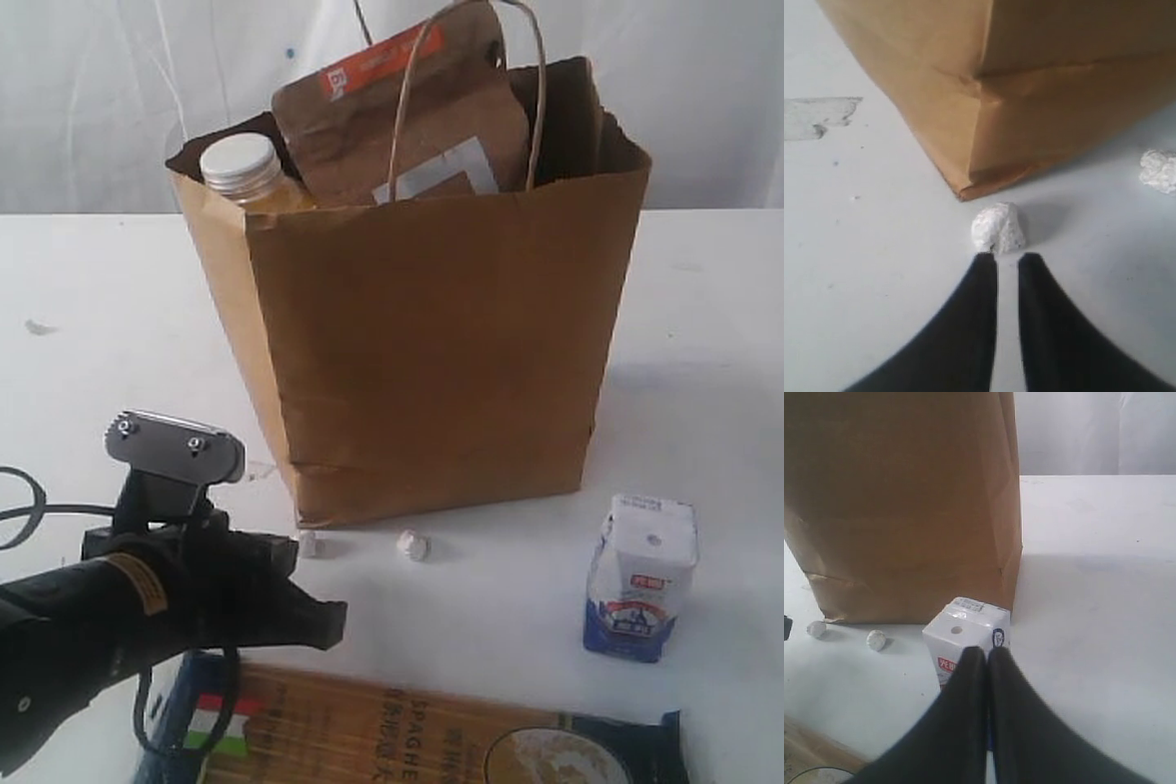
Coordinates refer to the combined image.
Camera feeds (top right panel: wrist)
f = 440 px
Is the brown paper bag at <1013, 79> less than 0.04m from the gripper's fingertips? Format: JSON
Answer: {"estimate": false}
